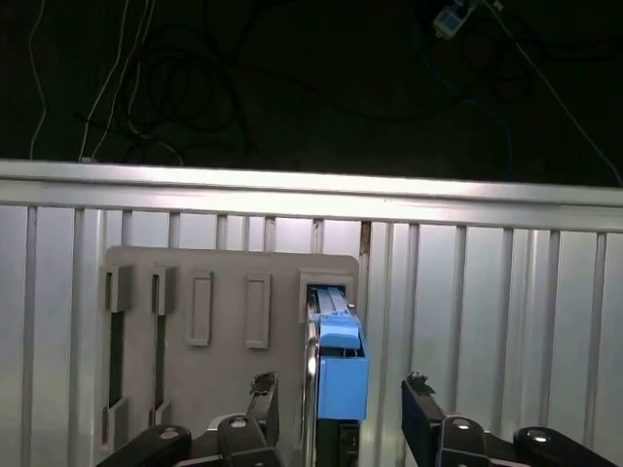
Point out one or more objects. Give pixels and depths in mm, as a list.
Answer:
- ribbed metal counter (487,292): 319 mm
- disk (341,362): 161 mm
- flat grey holder plate (229,292): 309 mm

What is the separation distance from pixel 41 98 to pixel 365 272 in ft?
4.205

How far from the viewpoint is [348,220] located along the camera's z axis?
1.043 ft

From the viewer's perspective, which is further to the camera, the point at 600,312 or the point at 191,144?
the point at 191,144

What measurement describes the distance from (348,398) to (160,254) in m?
0.207

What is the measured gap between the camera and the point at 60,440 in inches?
12.63

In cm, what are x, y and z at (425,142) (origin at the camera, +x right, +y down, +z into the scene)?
(33.4, -27.8, 111.7)

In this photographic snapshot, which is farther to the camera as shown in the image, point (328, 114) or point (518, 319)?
point (328, 114)

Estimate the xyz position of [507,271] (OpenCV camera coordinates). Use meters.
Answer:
(0.164, 0.028, 0.319)

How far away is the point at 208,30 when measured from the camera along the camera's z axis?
1110mm

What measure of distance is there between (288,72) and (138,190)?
0.911 metres

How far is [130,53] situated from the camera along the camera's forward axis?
1.130m

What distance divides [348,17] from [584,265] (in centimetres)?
102.4

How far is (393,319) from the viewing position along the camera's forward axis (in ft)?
1.050

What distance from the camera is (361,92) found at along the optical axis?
3.641 feet

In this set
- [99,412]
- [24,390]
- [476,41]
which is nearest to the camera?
[99,412]

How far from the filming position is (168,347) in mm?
311

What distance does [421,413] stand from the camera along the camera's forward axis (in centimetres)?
11.6
